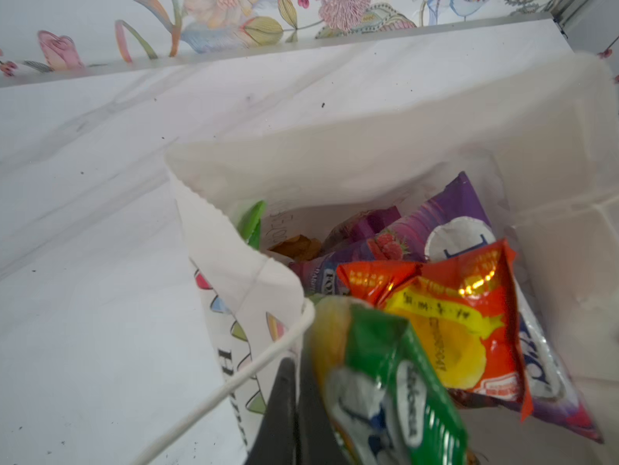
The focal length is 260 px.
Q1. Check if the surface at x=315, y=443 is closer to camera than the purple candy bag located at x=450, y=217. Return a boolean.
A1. true

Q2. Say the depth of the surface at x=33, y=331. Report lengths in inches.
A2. 10.7 inches

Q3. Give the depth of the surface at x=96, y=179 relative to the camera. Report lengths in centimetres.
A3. 32.5 centimetres

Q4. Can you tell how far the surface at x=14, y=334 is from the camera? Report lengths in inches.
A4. 10.6 inches

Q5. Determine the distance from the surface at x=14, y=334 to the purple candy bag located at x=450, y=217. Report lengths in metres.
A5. 0.431 metres

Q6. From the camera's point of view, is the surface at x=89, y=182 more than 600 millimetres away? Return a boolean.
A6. false

